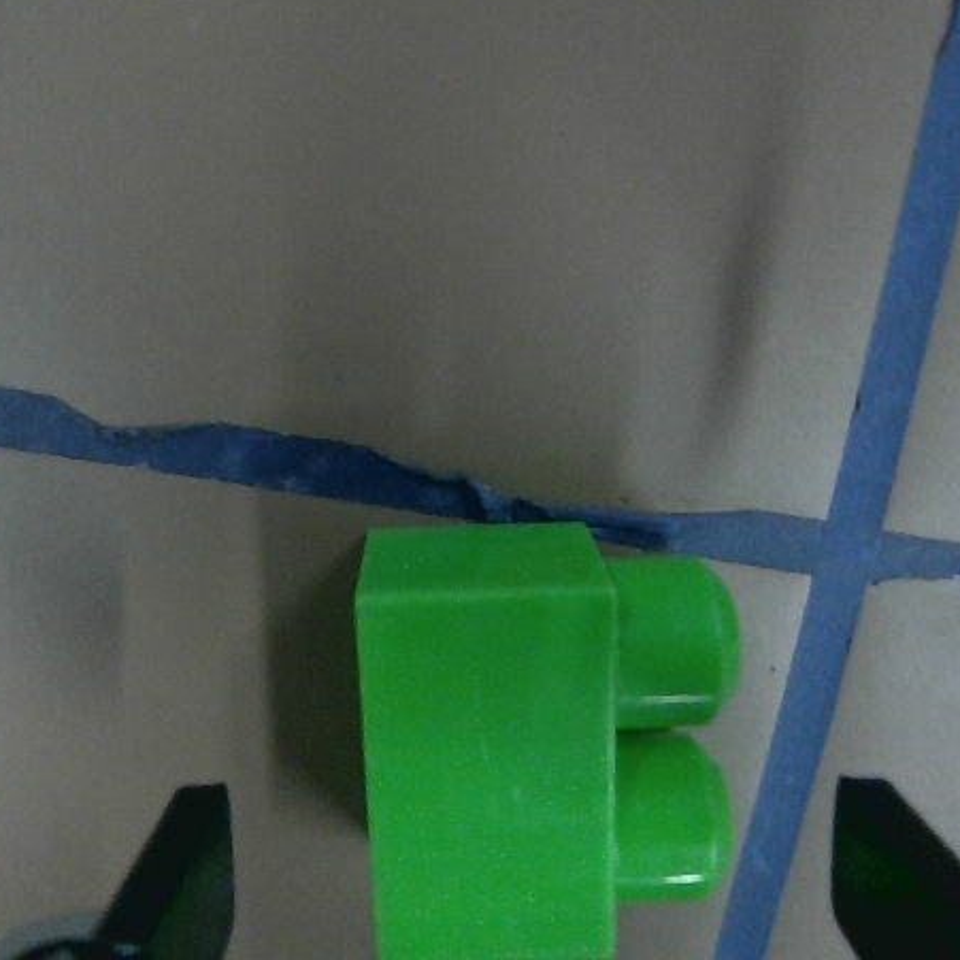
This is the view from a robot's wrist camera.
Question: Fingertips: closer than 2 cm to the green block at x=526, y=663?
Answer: No.

